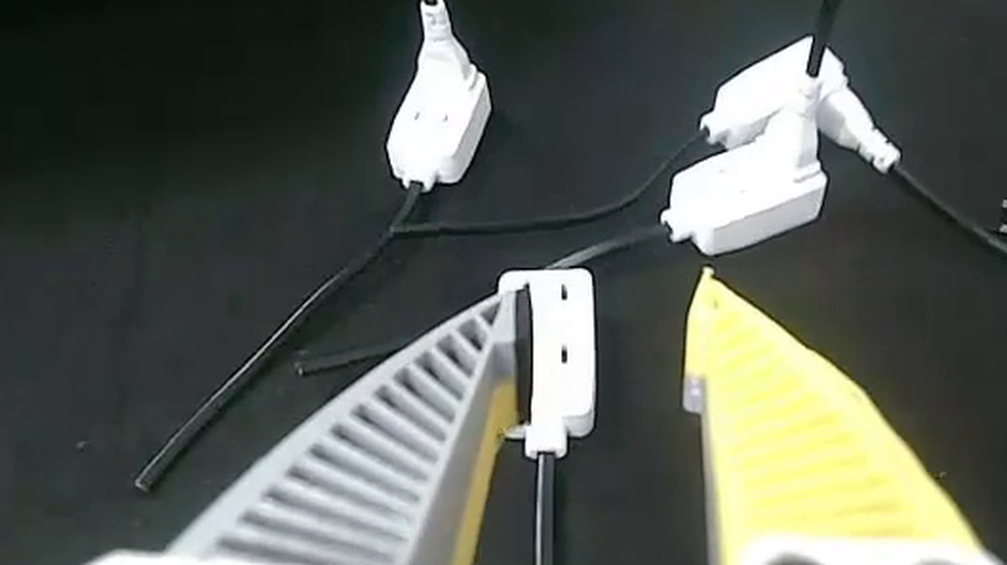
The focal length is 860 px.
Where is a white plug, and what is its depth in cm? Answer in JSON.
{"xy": [436, 128], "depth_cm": 32.2}
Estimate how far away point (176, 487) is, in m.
0.247
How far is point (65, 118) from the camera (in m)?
0.359
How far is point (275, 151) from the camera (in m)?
0.342
